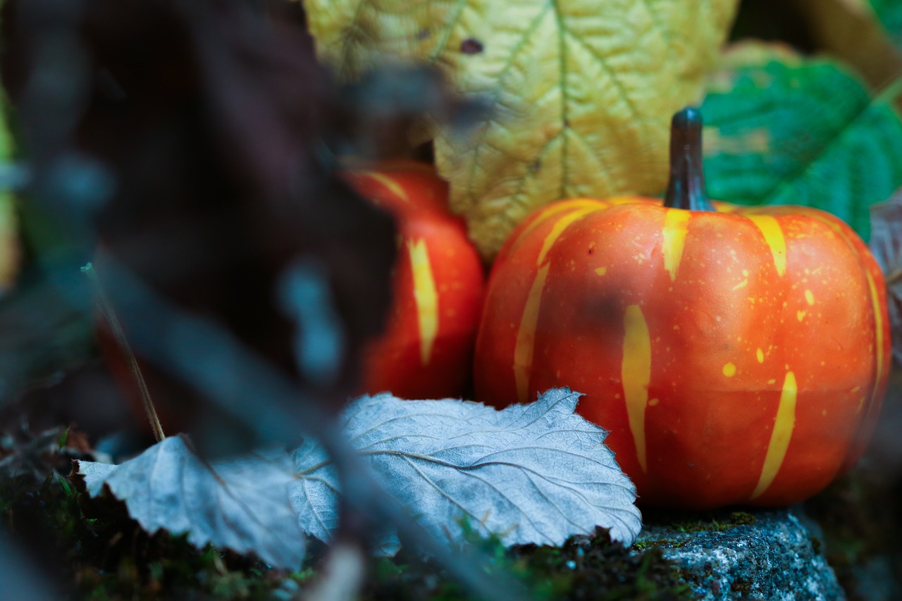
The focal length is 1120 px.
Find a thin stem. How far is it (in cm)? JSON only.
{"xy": [125, 351], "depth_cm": 19.6}
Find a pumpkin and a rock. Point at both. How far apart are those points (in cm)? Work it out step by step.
Pumpkin: pixel (695, 337), depth ≈ 22.4 cm
Rock: pixel (745, 555), depth ≈ 21.5 cm
Gap across the image ≈ 4.2 cm
Depth gap = 22.4 - 21.5 = 0.9 cm
Straight-line distance = √(gap across the image² + depth gap²) = √(4.2² + 0.9²) = 4.3 cm
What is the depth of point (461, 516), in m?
0.20
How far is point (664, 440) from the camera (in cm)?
22.9
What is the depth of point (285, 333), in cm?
17.0
